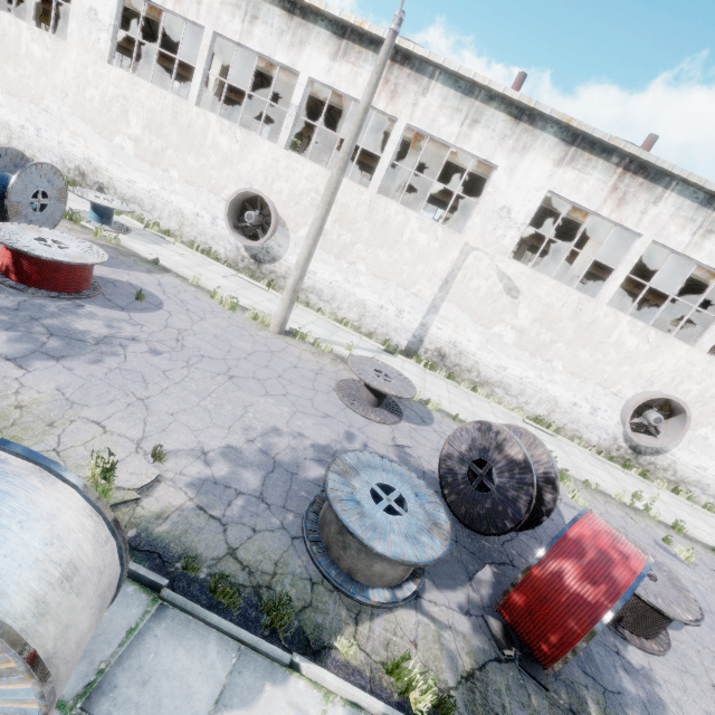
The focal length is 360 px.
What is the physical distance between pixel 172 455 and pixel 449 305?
39.2 feet

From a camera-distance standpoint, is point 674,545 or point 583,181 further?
point 583,181

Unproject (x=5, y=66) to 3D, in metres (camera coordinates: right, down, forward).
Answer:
(-15.21, -12.56, 15.43)

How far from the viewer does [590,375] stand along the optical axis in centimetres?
1444

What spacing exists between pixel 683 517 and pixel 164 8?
1069 inches

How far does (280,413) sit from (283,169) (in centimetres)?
1122

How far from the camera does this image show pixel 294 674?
366 centimetres

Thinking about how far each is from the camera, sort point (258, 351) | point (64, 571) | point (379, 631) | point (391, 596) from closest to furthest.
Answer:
point (64, 571) < point (379, 631) < point (391, 596) < point (258, 351)

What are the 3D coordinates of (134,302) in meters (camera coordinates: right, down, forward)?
(-5.77, -1.43, 9.25)

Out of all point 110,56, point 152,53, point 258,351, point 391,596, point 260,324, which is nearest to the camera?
point 391,596

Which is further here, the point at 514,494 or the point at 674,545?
the point at 674,545

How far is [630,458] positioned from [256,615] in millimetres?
16827

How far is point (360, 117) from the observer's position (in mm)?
9461

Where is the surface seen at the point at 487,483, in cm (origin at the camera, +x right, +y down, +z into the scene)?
(244, 236, 671)

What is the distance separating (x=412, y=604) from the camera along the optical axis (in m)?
4.96

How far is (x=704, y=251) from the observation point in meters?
12.6

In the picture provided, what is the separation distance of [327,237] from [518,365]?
9.57 metres

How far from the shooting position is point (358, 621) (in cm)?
442

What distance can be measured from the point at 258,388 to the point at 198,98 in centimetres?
1346

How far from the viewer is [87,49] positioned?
14609 millimetres

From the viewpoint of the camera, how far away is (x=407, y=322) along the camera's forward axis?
599 inches

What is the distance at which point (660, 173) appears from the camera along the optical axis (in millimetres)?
12227

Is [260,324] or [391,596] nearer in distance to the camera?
[391,596]
